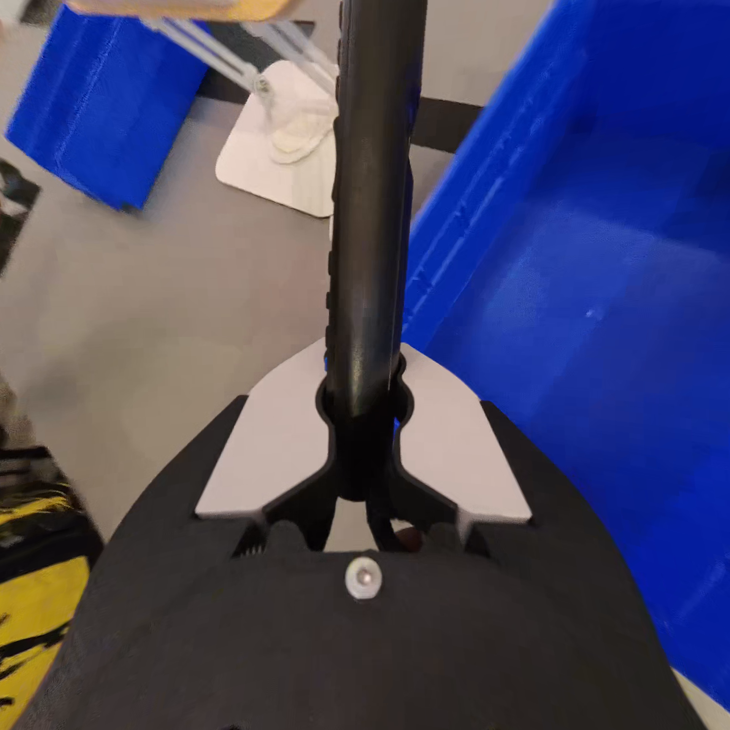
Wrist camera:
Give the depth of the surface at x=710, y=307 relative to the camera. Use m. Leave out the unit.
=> 0.193
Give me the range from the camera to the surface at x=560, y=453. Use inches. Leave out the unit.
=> 8.4
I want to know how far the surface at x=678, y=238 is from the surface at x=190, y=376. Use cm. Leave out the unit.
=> 46.2
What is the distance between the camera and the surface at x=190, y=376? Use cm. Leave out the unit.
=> 36.9
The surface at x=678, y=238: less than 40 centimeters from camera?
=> yep
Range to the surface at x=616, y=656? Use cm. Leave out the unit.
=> 4.5
